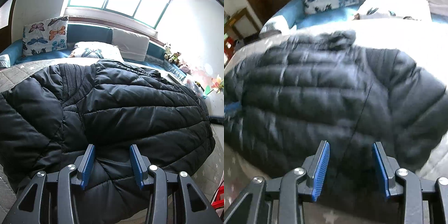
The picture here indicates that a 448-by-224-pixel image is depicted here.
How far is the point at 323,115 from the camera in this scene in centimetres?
15.6

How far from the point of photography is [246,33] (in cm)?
207.6

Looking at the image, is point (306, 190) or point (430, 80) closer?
point (306, 190)

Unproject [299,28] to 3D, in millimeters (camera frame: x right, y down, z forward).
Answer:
(-351, -753, 1083)

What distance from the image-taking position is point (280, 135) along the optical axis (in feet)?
0.57

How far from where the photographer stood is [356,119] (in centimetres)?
14.4

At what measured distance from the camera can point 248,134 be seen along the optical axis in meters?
0.20

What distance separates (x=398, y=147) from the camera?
0.403 feet

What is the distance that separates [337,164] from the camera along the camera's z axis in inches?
5.63

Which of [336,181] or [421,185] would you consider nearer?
[421,185]

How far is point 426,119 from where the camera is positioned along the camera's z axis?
0.12 meters

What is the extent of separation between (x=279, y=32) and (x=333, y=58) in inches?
42.91

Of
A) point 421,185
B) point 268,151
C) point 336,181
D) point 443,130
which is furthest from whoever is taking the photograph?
point 268,151

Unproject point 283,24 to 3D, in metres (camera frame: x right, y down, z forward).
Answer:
(-0.496, -0.770, 1.019)

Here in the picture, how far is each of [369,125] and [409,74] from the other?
0.08m

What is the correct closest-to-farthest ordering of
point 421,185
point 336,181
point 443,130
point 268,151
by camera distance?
point 421,185, point 443,130, point 336,181, point 268,151

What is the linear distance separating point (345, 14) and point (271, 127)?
1.22 metres

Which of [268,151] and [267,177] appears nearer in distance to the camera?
[268,151]

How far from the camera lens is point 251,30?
1.99m

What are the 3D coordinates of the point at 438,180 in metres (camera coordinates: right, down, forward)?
(0.057, 0.041, 0.057)

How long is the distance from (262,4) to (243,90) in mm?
2429

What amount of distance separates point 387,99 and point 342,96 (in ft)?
0.17

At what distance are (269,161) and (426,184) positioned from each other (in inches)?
7.55
